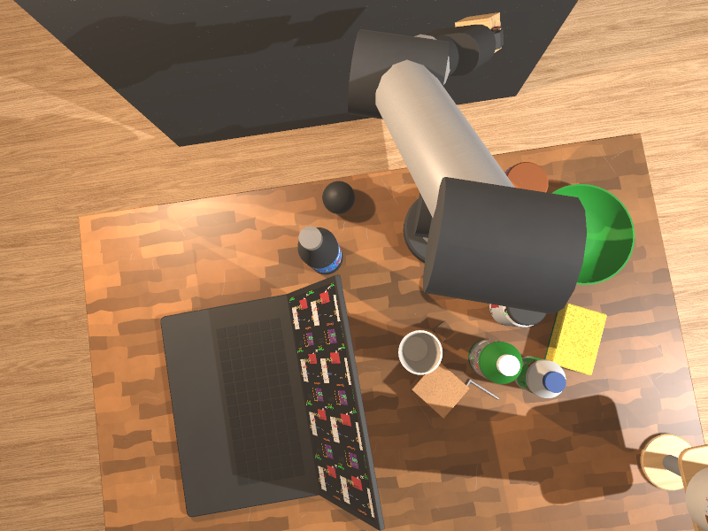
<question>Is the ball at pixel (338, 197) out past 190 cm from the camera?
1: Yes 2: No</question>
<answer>2</answer>
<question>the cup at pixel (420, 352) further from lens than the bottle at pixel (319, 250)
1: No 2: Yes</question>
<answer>2</answer>
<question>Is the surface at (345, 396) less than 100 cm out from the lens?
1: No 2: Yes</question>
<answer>2</answer>
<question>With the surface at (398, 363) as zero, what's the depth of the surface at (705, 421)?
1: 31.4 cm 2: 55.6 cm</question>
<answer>2</answer>
